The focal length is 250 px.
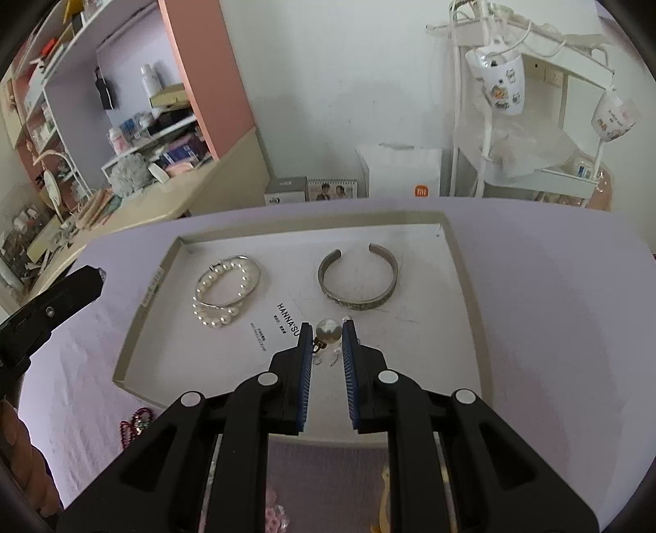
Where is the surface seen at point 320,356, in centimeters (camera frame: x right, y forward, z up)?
(-0.5, 17.3, -6.4)

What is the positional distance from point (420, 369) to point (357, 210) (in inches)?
7.18

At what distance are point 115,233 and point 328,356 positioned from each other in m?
0.501

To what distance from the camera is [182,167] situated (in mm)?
492

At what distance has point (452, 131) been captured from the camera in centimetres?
60.0

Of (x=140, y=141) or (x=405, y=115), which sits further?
(x=405, y=115)

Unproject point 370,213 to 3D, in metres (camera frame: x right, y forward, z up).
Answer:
(0.040, 0.229, 0.049)

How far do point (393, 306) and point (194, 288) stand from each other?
19.3cm

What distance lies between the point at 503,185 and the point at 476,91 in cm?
23.6

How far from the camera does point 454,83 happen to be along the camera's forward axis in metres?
0.484

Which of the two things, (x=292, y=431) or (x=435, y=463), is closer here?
(x=435, y=463)

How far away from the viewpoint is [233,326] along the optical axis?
0.200 meters

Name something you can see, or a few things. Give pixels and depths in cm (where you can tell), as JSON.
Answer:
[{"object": "silver cuff bangle", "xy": [359, 278]}, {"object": "pearl earring", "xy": [328, 330], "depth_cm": 12.3}, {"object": "pearl bracelet", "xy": [226, 290]}]

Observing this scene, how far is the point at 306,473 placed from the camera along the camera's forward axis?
119mm

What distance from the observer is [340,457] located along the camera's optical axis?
124mm

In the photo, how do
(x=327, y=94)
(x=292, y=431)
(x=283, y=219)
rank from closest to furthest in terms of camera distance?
(x=292, y=431) → (x=283, y=219) → (x=327, y=94)

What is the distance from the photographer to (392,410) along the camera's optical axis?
0.066 m

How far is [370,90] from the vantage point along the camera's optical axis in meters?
0.554
